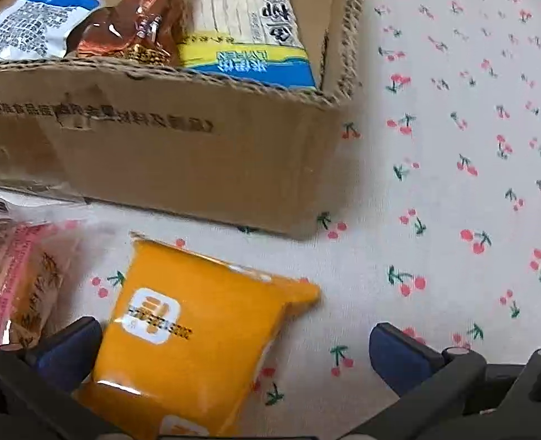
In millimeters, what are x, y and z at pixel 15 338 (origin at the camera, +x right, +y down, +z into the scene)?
(-82, 39, 113)

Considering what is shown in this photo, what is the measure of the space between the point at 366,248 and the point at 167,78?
0.109 meters

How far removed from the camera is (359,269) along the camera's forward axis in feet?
0.546

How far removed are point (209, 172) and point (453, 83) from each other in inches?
7.18

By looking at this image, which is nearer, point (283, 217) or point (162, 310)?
point (162, 310)

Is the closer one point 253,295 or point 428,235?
point 253,295

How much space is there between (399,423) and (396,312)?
9.9cm

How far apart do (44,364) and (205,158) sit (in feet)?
0.253

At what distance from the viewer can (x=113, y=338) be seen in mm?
117

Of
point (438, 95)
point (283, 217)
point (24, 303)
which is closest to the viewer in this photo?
point (24, 303)

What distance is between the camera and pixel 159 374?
4.49 inches

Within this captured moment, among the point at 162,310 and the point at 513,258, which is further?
the point at 513,258

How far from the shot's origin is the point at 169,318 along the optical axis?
12.3cm

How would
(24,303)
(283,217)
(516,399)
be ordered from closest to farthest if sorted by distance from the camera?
(516,399)
(24,303)
(283,217)

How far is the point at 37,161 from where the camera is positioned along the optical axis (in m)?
0.142

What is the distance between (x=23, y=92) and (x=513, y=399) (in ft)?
0.495

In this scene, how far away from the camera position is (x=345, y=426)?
136mm

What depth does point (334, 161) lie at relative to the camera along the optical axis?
19.3 cm

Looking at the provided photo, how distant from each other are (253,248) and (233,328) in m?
0.048

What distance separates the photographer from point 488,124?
21.9cm

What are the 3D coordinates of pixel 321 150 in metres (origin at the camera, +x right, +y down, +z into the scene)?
(0.015, -0.020, 0.118)

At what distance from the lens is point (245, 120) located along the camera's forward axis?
0.110 metres

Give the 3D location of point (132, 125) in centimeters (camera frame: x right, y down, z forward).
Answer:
(-4.1, -2.8, 11.7)
